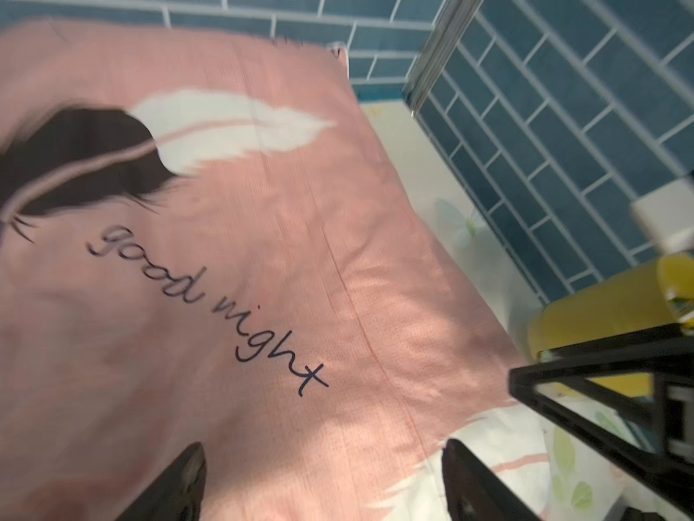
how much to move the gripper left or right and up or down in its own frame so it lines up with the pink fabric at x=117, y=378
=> 11.4 centimeters to the left, then 3.2 centimeters down.
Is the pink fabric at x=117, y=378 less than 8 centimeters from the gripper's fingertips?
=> No.
